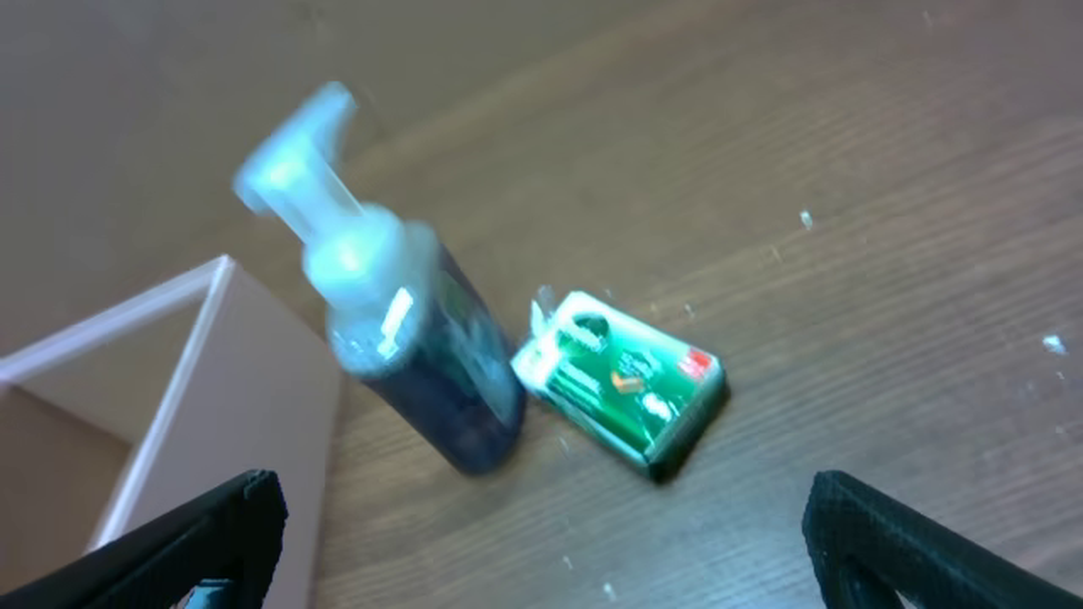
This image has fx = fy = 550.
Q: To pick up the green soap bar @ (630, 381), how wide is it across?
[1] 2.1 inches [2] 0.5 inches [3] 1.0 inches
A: [1]
